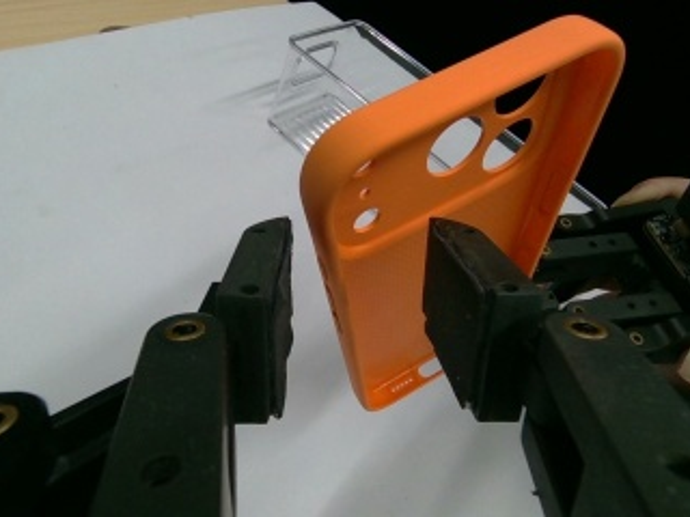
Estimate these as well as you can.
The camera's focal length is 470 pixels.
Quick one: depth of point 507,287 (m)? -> The camera is 0.078 m from point 507,287.
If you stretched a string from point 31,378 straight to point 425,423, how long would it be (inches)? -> Straight line: 8.1 in.
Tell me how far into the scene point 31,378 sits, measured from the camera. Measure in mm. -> Approximately 208 mm.
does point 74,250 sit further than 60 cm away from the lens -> no
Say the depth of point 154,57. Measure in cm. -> Around 38.4 cm.
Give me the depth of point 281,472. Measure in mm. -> Somewhere near 225 mm.
